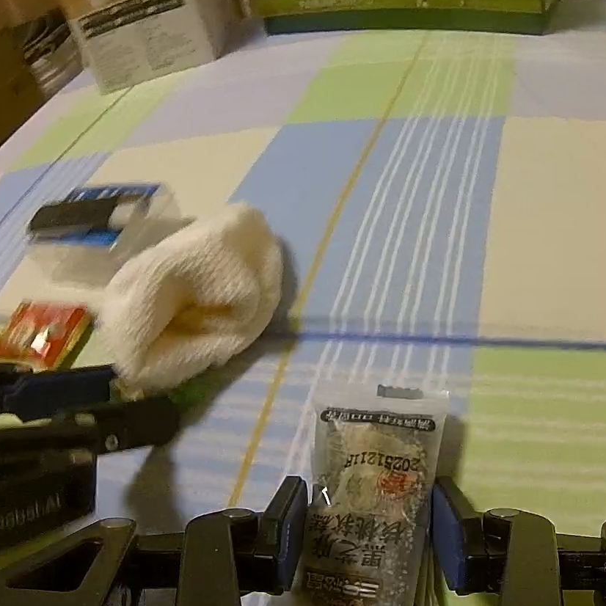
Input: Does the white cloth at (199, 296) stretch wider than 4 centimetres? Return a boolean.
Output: true
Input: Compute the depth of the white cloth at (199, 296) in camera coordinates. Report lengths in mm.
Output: approx. 197 millimetres
